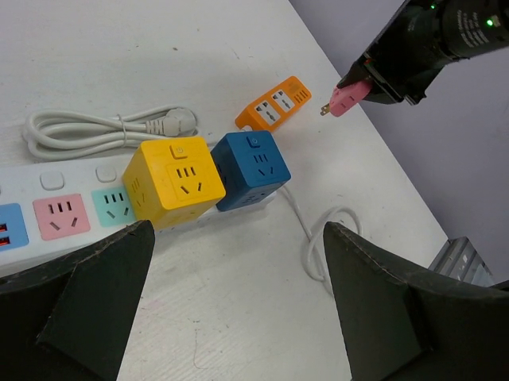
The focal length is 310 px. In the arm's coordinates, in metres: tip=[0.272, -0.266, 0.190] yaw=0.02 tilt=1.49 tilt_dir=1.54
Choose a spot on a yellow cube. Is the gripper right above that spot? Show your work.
Yellow cube: at (172, 180)
Going straight down, the gripper lands at: (136, 303)
Offset right in the picture ≈ -0.013 m (measured parallel to the ground, though from here the point appears right of the landing spot)
Offset up in the picture ≈ 0.072 m
Picture right, in the arm's axes = (cos(yaw), sin(yaw)) = (cos(0.02), sin(0.02)) = (1.000, 0.020)
Picture up, in the arm's axes = (-sin(yaw), cos(yaw)) = (-0.020, 1.000)
Move = offset right × picture right + offset up × picture up = -0.013 × (1.000, 0.020) + 0.072 × (-0.020, 1.000) = (-0.014, 0.072) m
New position = tip + move = (0.272, -0.266) + (-0.014, 0.072) = (0.258, -0.194) m
Distance to move = √((-0.014)² + 0.072²) = 0.073 m
Lined up (within 0.02 m)? 0.073 ≥ 0.02, so no
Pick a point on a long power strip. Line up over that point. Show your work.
Long power strip: at (60, 206)
Going straight down, the gripper lands at: (136, 303)
Offset right in the picture ≈ -0.080 m
Offset up in the picture ≈ 0.057 m
Picture right, in the arm's axes = (cos(yaw), sin(yaw)) = (cos(0.02), sin(0.02)) = (1.000, 0.020)
Picture up, in the arm's axes = (-sin(yaw), cos(yaw)) = (-0.020, 1.000)
Move = offset right × picture right + offset up × picture up = -0.080 × (1.000, 0.020) + 0.057 × (-0.020, 1.000) = (-0.081, 0.055) m
New position = tip + move = (0.272, -0.266) + (-0.081, 0.055) = (0.191, -0.211) m
Distance to move = √((-0.081)² + 0.055²) = 0.098 m
Already lined up (within 0.02 m)? 0.098 ≥ 0.02, so no
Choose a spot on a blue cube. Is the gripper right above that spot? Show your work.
Blue cube: at (248, 159)
Going straight down, the gripper lands at: (136, 303)
Offset right in the picture ≈ 0.053 m
Offset up in the picture ≈ 0.121 m
Picture right, in the arm's axes = (cos(yaw), sin(yaw)) = (cos(0.02), sin(0.02)) = (1.000, 0.020)
Picture up, in the arm's axes = (-sin(yaw), cos(yaw)) = (-0.020, 1.000)
Move = offset right × picture right + offset up × picture up = 0.053 × (1.000, 0.020) + 0.121 × (-0.020, 1.000) = (0.051, 0.122) m
New position = tip + move = (0.272, -0.266) + (0.051, 0.122) = (0.323, -0.144) m
Distance to move = √(0.051² + 0.122²) = 0.132 m
Lined up (within 0.02 m)? 0.132 ≥ 0.02, so no
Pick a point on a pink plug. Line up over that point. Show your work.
Pink plug: at (347, 97)
Going straight down, the gripper lands at: (136, 303)
Offset right in the picture ≈ 0.157 m
Offset up in the picture ≈ 0.226 m
Picture right, in the arm's axes = (cos(yaw), sin(yaw)) = (cos(0.02), sin(0.02)) = (1.000, 0.020)
Picture up, in the arm's axes = (-sin(yaw), cos(yaw)) = (-0.020, 1.000)
Move = offset right × picture right + offset up × picture up = 0.157 × (1.000, 0.020) + 0.226 × (-0.020, 1.000) = (0.152, 0.229) m
New position = tip + move = (0.272, -0.266) + (0.152, 0.229) = (0.424, -0.037) m
Distance to move = √(0.152² + 0.229²) = 0.275 m
Already lined up (within 0.02 m)? 0.275 ≥ 0.02, so no
